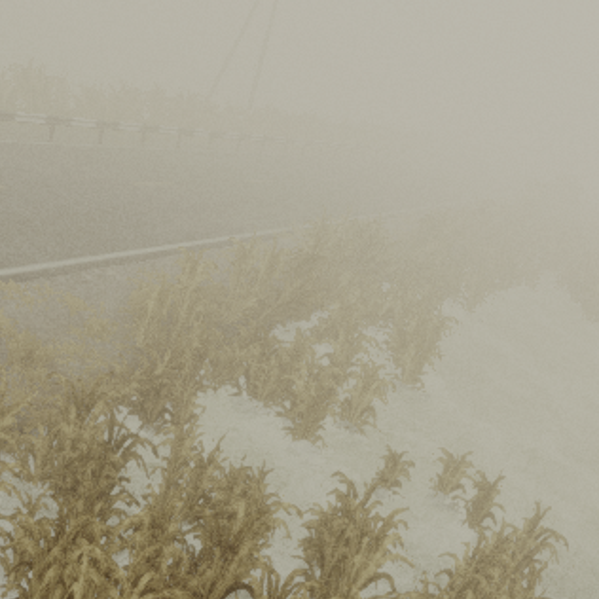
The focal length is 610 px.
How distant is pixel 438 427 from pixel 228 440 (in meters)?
5.28

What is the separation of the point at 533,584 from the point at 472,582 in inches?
40.3

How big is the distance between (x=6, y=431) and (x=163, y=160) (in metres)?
16.3

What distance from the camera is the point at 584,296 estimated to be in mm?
26093

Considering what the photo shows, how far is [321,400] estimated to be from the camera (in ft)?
34.9

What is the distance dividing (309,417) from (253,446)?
4.18 feet

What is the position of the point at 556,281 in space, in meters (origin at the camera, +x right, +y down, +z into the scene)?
(12.30, -0.82, 27.66)

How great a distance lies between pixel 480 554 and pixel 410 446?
5.04 m

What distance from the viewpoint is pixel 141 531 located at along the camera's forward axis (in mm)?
6364

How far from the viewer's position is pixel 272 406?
1175 centimetres

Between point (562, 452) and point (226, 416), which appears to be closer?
point (226, 416)

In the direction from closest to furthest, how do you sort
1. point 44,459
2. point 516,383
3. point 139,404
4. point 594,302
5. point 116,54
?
point 44,459, point 139,404, point 516,383, point 594,302, point 116,54

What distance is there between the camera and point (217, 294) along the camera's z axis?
45.9ft

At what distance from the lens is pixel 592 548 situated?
1105 centimetres

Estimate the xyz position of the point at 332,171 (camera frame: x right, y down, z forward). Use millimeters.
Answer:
(1915, -6629, 32168)

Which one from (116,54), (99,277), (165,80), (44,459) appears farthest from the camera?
(116,54)

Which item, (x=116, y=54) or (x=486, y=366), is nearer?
(x=486, y=366)

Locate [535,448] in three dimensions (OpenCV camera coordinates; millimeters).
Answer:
(5867, 3697, 14239)

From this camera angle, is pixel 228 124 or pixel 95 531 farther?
pixel 228 124

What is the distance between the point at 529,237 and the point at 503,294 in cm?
758
